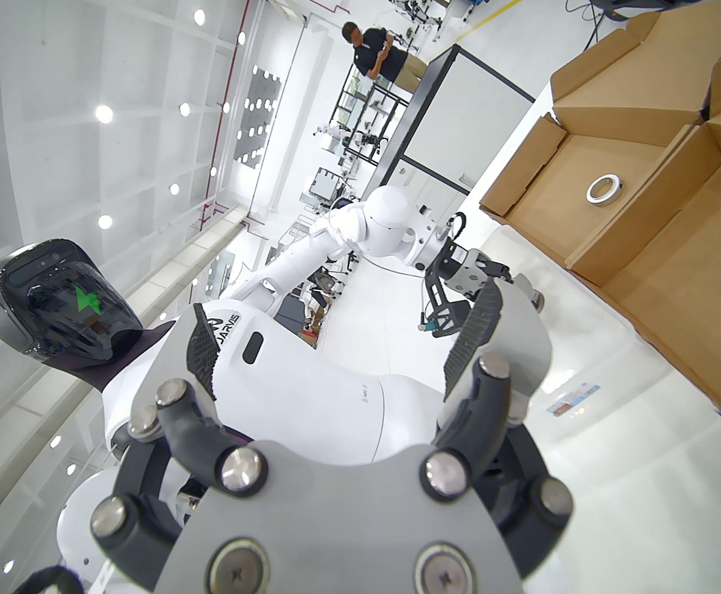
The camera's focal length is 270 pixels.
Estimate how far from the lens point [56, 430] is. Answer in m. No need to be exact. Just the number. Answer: 3.9
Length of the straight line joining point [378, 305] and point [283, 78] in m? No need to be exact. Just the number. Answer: 5.8
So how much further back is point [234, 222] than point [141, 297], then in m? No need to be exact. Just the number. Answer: 1.3
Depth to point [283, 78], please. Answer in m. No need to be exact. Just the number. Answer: 5.9
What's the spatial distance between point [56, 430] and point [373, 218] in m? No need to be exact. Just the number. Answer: 6.1
